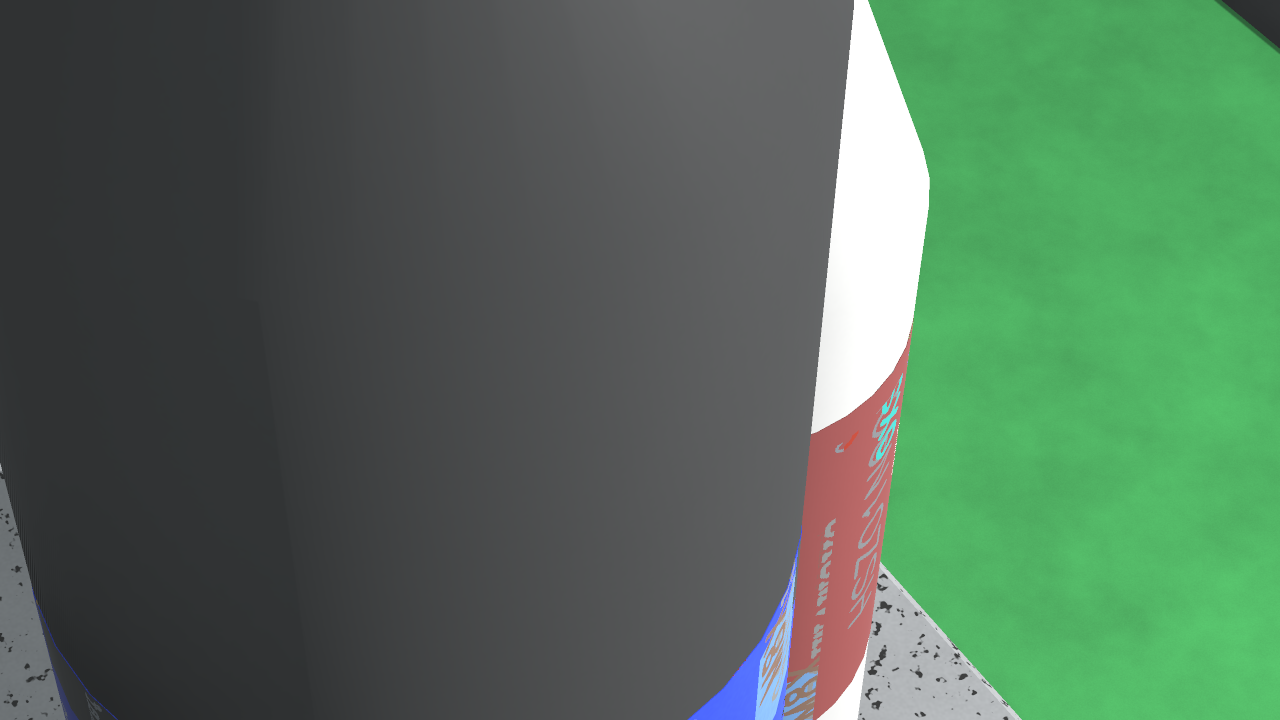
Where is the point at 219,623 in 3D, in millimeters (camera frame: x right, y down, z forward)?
(-40, 25, 252)

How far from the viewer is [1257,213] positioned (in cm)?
167.5

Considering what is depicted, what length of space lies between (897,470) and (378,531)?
1.307 m

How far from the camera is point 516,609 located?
24.9 centimetres

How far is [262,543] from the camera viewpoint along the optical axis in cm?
24.0

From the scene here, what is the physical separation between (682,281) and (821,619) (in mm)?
177

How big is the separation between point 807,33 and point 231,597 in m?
0.075

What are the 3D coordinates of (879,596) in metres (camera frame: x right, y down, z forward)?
(0.044, 0.043, 0.485)

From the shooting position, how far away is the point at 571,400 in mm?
230

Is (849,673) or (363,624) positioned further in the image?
(849,673)

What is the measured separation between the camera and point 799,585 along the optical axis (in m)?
0.386

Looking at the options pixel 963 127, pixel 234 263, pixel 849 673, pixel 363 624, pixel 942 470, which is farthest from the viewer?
pixel 963 127

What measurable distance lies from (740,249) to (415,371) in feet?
0.102

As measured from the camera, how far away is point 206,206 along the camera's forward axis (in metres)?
0.213

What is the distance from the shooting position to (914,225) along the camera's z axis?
1.154 feet

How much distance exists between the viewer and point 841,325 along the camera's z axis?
13.63 inches

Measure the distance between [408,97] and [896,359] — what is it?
0.169 meters

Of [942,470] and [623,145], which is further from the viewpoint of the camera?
[942,470]

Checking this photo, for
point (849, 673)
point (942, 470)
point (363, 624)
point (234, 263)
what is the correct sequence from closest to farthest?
point (234, 263)
point (363, 624)
point (849, 673)
point (942, 470)

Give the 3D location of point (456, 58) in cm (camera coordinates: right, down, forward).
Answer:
(-1.4, -2.4, 20.9)

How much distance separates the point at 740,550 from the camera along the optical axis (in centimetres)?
26.8
